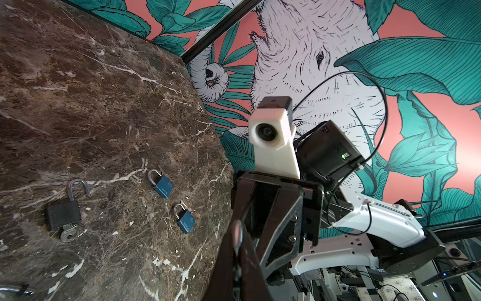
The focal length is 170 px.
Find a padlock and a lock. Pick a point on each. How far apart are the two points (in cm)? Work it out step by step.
Padlock: pixel (164, 186), depth ~ 37.2 cm
Lock: pixel (64, 216), depth ~ 22.3 cm
Difference across the image ~ 7.0 cm
Depth difference = 37.2 - 22.3 = 14.9 cm
Distance = sqrt(difference across the image**2 + depth difference**2) = sqrt(7.0**2 + 14.9**2) = 16.5 cm
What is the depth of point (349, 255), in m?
0.371
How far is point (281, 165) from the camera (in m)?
0.185
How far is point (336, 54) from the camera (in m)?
0.604
